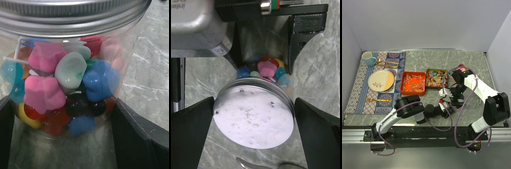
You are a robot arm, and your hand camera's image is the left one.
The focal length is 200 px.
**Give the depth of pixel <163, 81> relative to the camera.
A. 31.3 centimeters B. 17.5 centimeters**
B

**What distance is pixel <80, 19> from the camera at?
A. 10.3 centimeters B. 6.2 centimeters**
B

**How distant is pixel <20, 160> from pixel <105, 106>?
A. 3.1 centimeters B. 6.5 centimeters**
B

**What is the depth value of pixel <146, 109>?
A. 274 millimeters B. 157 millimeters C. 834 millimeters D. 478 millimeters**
B

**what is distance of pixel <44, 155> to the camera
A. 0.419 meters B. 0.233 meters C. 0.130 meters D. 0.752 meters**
C

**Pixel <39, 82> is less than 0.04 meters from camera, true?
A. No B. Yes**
A

